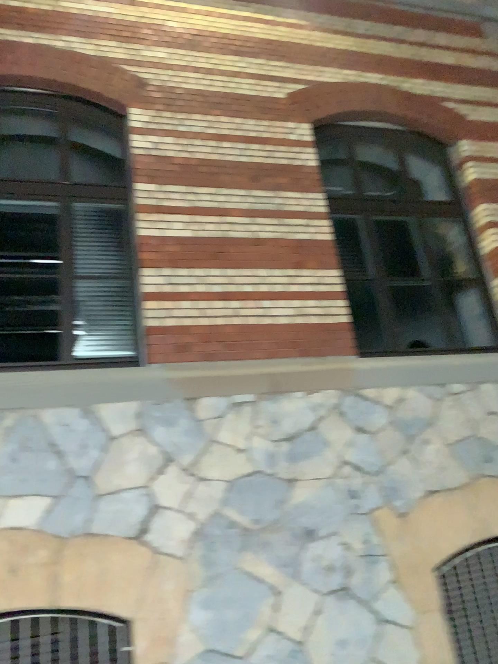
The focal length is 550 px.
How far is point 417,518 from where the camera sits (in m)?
3.96

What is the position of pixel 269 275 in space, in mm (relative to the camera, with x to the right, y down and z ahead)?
(181, -412, 4566)

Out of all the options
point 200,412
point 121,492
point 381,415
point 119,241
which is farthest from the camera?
point 119,241

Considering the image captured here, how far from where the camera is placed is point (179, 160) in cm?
479

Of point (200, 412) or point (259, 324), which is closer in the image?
point (200, 412)

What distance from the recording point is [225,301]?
4.38m

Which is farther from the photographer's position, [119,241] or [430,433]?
[119,241]

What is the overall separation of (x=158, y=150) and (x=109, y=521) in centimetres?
305

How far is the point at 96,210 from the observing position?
4.72 metres

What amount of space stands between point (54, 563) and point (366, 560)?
6.60 feet

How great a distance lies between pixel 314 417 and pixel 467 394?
136 centimetres

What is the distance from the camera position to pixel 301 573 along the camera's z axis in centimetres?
362

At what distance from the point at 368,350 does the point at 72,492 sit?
2.65m

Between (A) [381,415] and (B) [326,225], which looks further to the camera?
(B) [326,225]

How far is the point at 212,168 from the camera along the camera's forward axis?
4.83 meters

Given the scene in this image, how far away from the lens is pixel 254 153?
16.4ft

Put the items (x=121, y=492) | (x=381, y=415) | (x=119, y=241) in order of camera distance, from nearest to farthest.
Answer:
(x=121, y=492) → (x=381, y=415) → (x=119, y=241)

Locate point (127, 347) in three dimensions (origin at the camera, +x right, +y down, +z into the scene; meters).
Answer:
(-0.96, 0.18, 4.43)

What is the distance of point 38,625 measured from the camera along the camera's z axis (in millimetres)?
3250

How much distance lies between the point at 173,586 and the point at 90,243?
8.88 ft

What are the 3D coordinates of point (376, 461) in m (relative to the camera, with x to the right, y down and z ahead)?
(0.94, 1.00, 4.06)

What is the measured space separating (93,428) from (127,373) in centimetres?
45

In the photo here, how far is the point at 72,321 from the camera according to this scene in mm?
4328
